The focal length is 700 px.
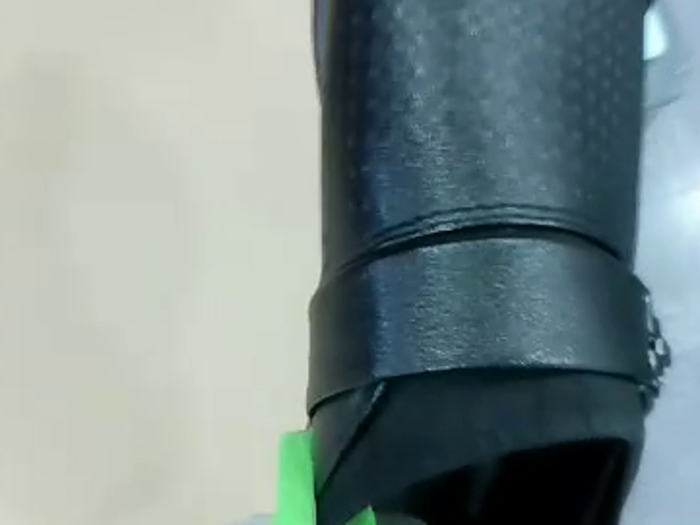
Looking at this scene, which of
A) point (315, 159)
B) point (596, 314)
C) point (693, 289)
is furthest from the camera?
point (693, 289)

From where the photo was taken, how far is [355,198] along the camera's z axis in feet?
0.416

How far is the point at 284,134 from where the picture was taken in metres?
0.377

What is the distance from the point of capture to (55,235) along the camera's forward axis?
38.5cm

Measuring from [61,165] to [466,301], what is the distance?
1.104 ft

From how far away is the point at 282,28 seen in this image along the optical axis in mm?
375

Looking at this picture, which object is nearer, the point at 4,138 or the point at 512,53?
the point at 512,53

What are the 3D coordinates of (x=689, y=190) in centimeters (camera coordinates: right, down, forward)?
(66.8, -14.3, 127.1)

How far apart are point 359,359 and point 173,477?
0.309m

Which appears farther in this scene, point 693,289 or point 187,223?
point 693,289

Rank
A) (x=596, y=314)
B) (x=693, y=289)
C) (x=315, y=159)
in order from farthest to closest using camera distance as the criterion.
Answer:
(x=693, y=289)
(x=315, y=159)
(x=596, y=314)

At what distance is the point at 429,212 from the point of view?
0.118m

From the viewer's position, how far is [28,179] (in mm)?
385

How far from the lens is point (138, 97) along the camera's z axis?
380 millimetres

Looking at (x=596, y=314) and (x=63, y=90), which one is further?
(x=63, y=90)

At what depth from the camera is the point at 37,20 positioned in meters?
0.382

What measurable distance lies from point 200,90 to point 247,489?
228 mm

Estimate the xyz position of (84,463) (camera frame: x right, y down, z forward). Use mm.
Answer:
(-159, 121, 389)

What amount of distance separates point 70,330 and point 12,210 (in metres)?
0.081

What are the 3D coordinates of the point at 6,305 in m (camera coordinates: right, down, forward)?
(-0.206, 0.025, 0.388)

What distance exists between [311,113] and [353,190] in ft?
0.850

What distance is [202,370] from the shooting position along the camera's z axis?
384 mm

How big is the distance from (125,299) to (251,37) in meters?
0.164
